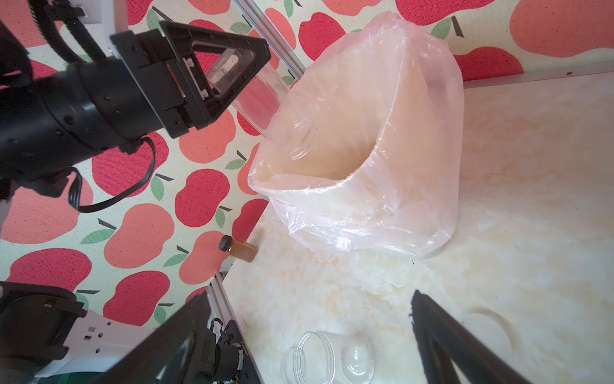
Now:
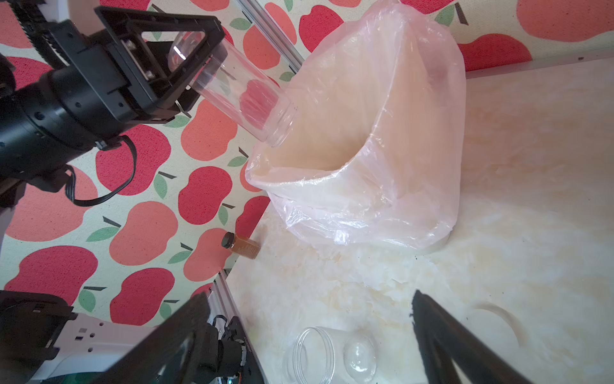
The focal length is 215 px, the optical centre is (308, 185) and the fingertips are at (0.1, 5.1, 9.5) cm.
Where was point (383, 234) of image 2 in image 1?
[384, 241]
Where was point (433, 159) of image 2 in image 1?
[433, 170]
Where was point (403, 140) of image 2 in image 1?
[405, 153]
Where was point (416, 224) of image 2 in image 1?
[416, 233]
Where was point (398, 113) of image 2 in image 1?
[401, 126]
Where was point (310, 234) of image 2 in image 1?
[312, 240]
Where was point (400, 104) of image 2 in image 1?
[403, 117]
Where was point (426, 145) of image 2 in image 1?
[427, 157]
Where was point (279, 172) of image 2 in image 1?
[282, 178]
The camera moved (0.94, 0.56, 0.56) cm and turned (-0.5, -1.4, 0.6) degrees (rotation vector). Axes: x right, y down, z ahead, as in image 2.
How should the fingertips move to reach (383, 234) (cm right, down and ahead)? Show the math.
Same point in image 1: (384, 241)
Lens distortion: small
Corrected for the turn = (384, 241) rotated by (0.5, 1.4, -0.6) degrees = (390, 239)
Shift in x = 390 − 383 = 7 px, too small to triangulate
Depth ≈ 21.2 cm
Right of the camera ≈ 7.4 cm
Down from the camera ≈ 4.5 cm
From the fingertips = (right, down, depth) − fingertips = (7.4, 4.5, 21.2) − (0.1, 5.1, 9.5) = (7.3, -0.6, 11.7) cm
Between the fingers? no
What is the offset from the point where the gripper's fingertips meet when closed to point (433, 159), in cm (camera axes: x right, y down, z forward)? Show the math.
Same point in image 1: (433, 170)
Lens distortion: small
Corrected for the turn = (433, 170) rotated by (0.5, 1.4, -0.6) degrees = (440, 167)
Shift in y = 167 − 159 = 8 px, too small to triangulate
Depth ≈ 19.4 cm
Right of the camera = (x − centre x) × depth ÷ focal length = (433 − 308) × 19.4 ÷ 215 = 11.3 cm
Down from the camera = (y − centre y) × depth ÷ focal length = (159 − 185) × 19.4 ÷ 215 = -2.3 cm
From the fingertips = (right, down, depth) − fingertips = (11.3, -2.3, 19.4) − (0.1, 5.1, 9.5) = (11.2, -7.4, 9.9) cm
Between the fingers? no
